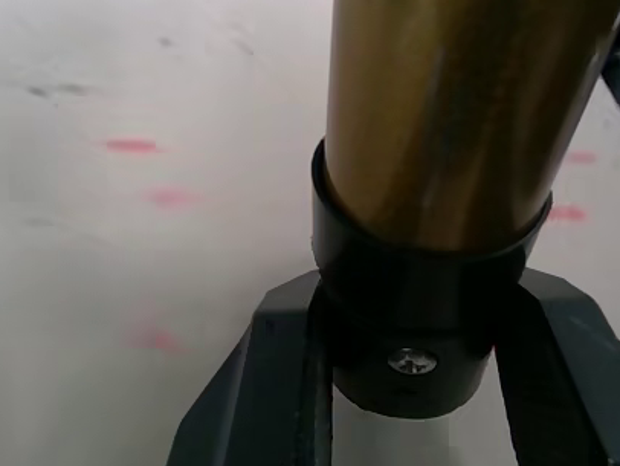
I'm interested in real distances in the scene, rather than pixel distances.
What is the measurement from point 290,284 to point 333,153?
0.97 inches

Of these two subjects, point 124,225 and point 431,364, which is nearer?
point 431,364

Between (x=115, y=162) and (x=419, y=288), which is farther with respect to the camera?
(x=115, y=162)

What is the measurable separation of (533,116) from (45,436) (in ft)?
0.265

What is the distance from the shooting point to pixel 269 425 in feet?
0.205

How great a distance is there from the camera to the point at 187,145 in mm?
136

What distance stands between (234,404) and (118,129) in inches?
3.63

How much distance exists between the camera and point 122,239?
120 millimetres

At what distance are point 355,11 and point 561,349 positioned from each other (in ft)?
0.139

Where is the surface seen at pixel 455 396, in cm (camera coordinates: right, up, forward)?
(2.3, -2.6, 9.3)

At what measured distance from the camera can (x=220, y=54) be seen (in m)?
0.156

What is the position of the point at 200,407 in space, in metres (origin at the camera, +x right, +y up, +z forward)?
(-0.012, -0.019, 0.067)

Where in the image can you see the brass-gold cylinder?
(475, 58)

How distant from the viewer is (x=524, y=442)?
75 millimetres

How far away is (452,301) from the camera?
7.3cm

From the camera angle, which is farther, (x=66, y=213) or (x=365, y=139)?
(x=66, y=213)

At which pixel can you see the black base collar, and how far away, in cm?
(428, 303), 7.3 cm

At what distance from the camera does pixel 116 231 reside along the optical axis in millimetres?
121

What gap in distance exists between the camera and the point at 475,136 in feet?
0.190
